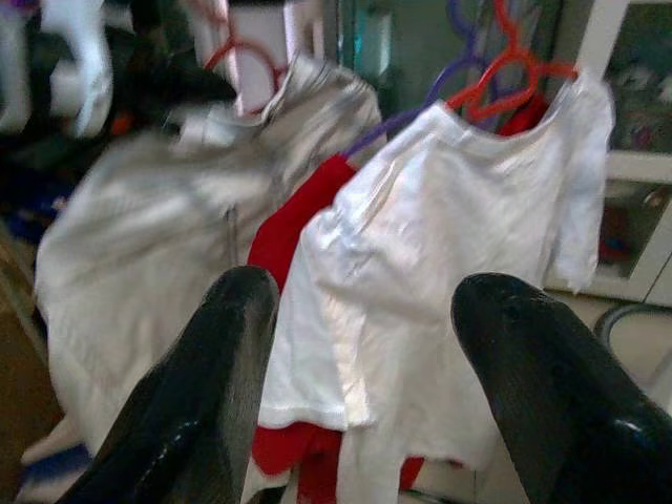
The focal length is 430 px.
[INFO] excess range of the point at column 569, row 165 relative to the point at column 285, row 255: 4.6 in.
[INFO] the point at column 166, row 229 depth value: 13.7 in.
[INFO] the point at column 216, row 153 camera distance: 14.2 in.
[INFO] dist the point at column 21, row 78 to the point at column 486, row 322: 10.6 in.
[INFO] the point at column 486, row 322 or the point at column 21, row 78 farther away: The point at column 21, row 78.
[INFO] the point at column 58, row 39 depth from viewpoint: 9.3 in.
